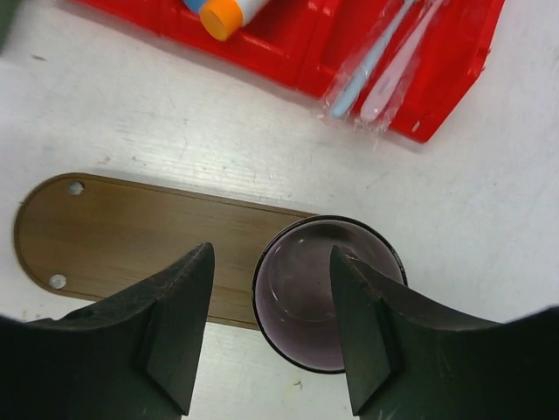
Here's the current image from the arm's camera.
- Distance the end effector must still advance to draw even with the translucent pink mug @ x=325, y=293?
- About 44 millimeters.
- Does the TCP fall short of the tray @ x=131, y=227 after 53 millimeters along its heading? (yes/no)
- Yes.
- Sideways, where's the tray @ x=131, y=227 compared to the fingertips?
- 115 millimeters left.
